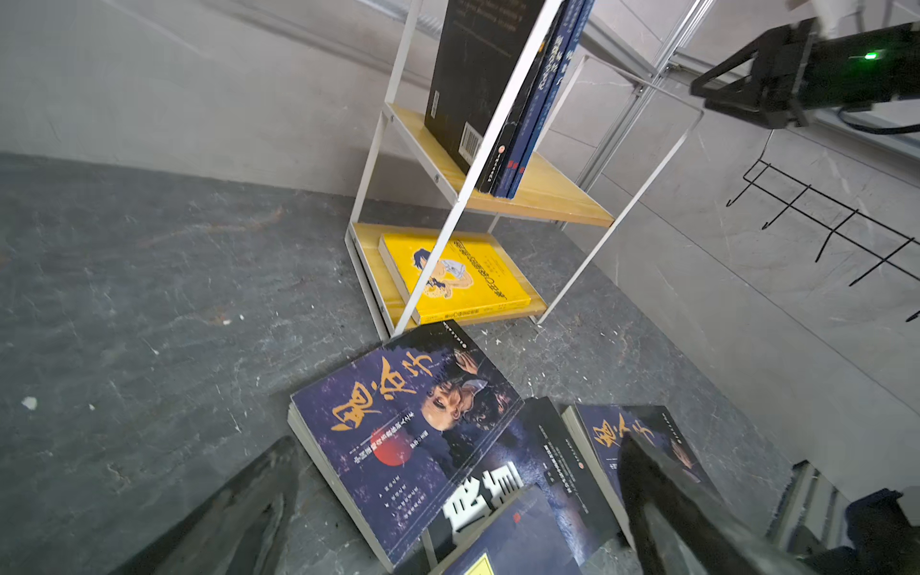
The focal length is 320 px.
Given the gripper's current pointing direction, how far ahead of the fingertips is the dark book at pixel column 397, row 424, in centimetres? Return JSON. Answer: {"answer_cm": 15.2}
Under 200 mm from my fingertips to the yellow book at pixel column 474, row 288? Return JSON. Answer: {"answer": false}
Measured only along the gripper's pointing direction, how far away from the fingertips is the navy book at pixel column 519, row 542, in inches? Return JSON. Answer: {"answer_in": 3.4}
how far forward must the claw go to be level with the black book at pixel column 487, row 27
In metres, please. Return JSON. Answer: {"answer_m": 0.270}
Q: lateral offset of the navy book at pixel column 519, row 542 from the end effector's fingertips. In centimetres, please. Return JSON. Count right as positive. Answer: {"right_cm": 5.1}
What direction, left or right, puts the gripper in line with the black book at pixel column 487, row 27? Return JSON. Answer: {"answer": "right"}
